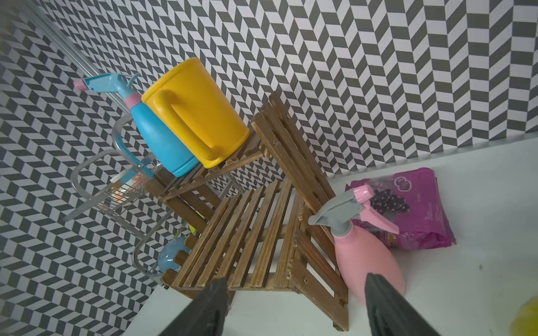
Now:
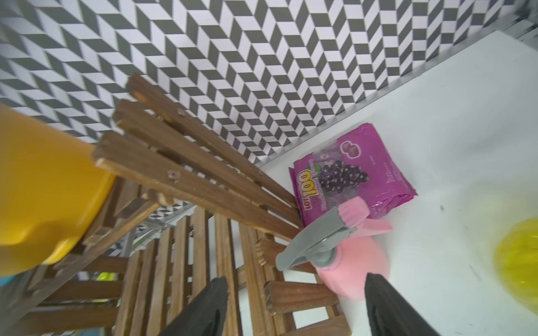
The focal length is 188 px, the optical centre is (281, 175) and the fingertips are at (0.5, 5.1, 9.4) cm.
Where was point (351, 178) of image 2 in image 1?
[394, 206]
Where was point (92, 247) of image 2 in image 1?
[226, 166]
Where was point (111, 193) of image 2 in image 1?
[243, 144]
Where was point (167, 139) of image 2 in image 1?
[278, 126]
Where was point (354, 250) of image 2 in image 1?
[366, 241]
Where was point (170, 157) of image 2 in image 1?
[276, 135]
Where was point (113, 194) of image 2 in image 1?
[244, 144]
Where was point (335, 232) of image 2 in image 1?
[347, 201]
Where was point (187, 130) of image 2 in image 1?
[288, 126]
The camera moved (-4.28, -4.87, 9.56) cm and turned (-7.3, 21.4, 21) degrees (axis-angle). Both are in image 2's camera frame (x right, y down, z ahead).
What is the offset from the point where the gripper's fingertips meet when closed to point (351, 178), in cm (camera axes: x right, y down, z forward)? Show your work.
Match in image 1: (394, 206)
Lens distortion: small
Without the rotation = (394, 206) rotated by (7.3, -21.4, -21) degrees = (313, 155)
Parallax in x = 313 − 351 = -38 px
Pixels from centre = 313 − 281 = 32 px
Depth = (focal length × move right − pixels from centre × move ahead) / parallax = (188 × (-4.28) − 32 × 9.56) / (-38) = (-804.64 − 305.92) / (-38) = -1110.56 / (-38) = 29.2 cm
Right of the camera = (x − centre x) × depth / focal length = (351 − 281) × 29.2 / 188 = 10.9 cm
Down from the camera = (y − centre y) × depth / focal length = (178 − 175) × 29.2 / 188 = 0.5 cm
Offset = (right, down, depth) − fingertips = (10.9, 0.5, 29.2) − (0.5, 5.1, 9.4) = (10.4, -4.6, 19.8) cm
If I closed now, would that point be between the fingertips? no
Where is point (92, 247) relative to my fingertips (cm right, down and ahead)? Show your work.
Match in image 1: (226, 166)
Lens distortion: small, but non-square pixels can throw off triangulation
Depth ≈ 14.4 cm
Right of the camera ≈ -14.7 cm
Down from the camera ≈ 5.2 cm
Offset = (right, down, depth) − fingertips = (-14.7, 5.2, 14.4) − (0.5, 5.1, 9.4) = (-15.2, 0.1, 5.0) cm
If I closed now, would that point be between the fingertips? no
